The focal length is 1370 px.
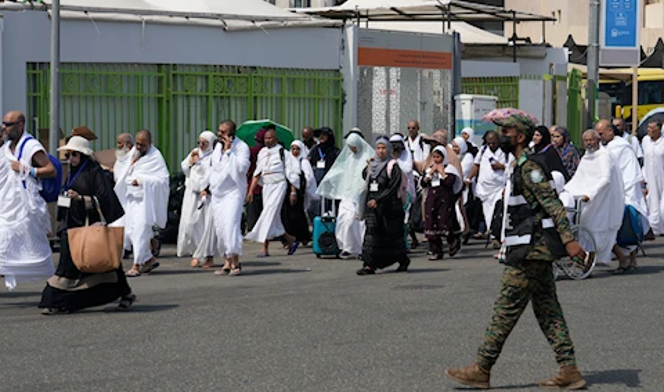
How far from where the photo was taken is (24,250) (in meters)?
12.1

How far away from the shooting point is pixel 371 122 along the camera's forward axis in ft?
78.2

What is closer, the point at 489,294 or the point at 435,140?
the point at 489,294

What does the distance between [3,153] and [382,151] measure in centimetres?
462

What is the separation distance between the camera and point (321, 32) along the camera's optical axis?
23.0 m

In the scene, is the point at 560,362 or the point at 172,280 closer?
the point at 560,362

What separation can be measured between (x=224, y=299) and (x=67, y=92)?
7689 mm

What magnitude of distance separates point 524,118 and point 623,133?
13.6m

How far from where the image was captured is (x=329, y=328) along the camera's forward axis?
1076 centimetres

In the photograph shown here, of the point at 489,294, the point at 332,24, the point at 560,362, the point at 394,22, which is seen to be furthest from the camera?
the point at 394,22

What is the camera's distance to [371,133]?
78.2 ft

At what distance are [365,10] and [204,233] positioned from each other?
1269cm

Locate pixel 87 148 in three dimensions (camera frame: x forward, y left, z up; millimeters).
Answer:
(12492, 2224, 429)

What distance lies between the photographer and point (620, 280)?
14305 millimetres

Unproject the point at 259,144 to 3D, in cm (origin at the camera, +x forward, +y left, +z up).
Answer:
(1809, 96, 68)

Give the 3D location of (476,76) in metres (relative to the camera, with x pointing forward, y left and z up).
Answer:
(28.33, -3.00, 2.47)

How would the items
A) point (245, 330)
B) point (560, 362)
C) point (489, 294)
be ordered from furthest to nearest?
1. point (489, 294)
2. point (245, 330)
3. point (560, 362)

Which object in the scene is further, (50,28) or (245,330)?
(50,28)

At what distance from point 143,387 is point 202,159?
7319mm

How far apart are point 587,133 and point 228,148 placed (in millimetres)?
3902

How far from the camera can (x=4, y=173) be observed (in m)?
12.1

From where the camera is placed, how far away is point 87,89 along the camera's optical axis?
1983cm

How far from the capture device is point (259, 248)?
62.3 ft
